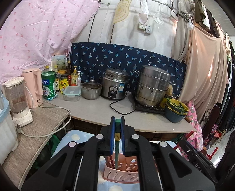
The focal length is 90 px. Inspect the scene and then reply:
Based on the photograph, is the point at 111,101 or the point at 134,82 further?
the point at 134,82

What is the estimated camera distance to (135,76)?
1.002 metres

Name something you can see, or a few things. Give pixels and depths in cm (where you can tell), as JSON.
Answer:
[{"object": "blender", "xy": [19, 101]}, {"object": "rice cooker", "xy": [114, 87], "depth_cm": 75.0}, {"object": "counter", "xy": [132, 117], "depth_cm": 62.5}, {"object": "green chopstick", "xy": [117, 141]}, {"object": "pink perforated utensil basket", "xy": [122, 174]}]

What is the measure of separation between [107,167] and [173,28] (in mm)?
1530

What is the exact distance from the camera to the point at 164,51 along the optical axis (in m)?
0.968

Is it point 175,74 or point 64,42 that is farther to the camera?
point 175,74

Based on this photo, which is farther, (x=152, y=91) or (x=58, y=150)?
(x=152, y=91)

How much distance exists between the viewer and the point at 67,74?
0.776 meters

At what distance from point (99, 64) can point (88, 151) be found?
1.014 metres

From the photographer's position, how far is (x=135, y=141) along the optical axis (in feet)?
0.244

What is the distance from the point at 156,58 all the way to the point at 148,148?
40.89 inches

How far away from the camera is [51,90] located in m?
0.563

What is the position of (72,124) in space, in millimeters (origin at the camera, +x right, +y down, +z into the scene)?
(-369, 239, 653)

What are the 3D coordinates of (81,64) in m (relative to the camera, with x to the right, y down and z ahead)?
(-0.447, -0.372, 0.999)

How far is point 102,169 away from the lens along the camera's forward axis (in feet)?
0.897

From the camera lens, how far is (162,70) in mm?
617

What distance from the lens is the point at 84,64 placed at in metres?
0.995

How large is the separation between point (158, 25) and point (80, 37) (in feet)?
3.418
